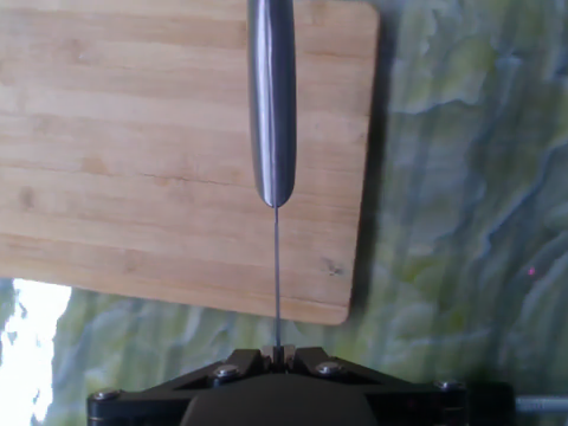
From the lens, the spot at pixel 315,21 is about 0.383 m away.
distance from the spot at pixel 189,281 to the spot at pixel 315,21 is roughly 0.216 m
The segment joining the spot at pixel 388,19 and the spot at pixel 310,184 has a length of 0.132 m.
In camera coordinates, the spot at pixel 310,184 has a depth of 0.394 m.
